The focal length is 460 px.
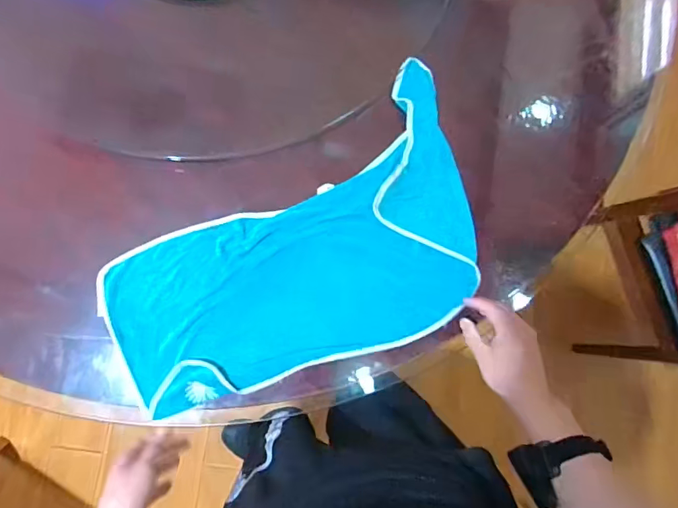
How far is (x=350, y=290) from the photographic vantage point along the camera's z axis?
0.677 meters

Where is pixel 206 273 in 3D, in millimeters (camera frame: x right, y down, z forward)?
(-192, 28, 655)

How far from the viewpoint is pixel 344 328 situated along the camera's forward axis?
2.199 feet

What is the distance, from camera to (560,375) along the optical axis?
187.7 cm

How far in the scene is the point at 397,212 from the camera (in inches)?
27.08

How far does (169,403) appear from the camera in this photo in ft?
2.059

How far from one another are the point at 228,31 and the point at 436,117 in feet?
1.193

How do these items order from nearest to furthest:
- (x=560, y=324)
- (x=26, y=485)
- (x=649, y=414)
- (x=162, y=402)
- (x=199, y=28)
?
(x=162, y=402) → (x=199, y=28) → (x=26, y=485) → (x=649, y=414) → (x=560, y=324)

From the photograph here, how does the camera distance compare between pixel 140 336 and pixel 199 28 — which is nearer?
pixel 140 336

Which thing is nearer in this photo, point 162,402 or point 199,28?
point 162,402

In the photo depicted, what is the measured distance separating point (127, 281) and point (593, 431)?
1.810 meters

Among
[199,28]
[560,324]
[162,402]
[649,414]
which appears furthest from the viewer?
[560,324]

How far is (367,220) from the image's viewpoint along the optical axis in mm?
686

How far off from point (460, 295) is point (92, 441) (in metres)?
1.272

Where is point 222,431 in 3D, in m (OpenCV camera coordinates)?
(-0.348, 0.530, 1.351)

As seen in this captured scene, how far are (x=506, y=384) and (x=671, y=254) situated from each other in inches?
31.34

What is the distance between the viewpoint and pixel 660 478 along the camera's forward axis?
157.6 centimetres

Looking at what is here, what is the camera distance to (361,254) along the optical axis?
682 mm

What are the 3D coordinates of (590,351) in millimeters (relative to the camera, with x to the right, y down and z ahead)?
(914, 356, 1734)

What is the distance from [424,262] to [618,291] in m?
1.220

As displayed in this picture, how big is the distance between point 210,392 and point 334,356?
18.3cm

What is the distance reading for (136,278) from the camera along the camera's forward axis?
0.645 meters
